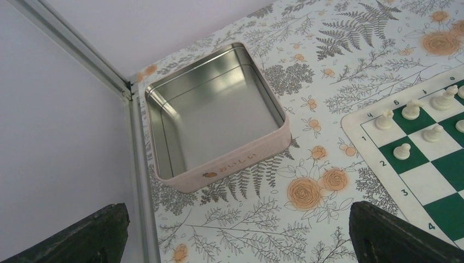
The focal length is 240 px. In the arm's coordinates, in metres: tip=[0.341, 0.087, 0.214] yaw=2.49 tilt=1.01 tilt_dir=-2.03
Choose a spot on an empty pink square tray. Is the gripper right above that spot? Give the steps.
Empty pink square tray: pixel (230, 167)
Spot straight below the gripper: (292, 253)
Offset right in the picture ≈ -0.065 m
Offset up in the picture ≈ 0.101 m
Picture right, in the arm's axes = (cos(yaw), sin(yaw)) = (cos(2.49), sin(2.49)) = (-0.795, 0.606)
Picture up, in the arm's axes = (-sin(yaw), cos(yaw)) = (-0.606, -0.795)
Move = offset right × picture right + offset up × picture up = -0.065 × (-0.795, 0.606) + 0.101 × (-0.606, -0.795) = (-0.010, -0.120) m
Target = tip + move = (0.341, 0.087) + (-0.010, -0.120) = (0.331, -0.033) m
Length of the move = √((-0.010)² + (-0.120)²) = 0.120 m
Lined up (within 0.02 m)? 0.120 ≥ 0.02, so no
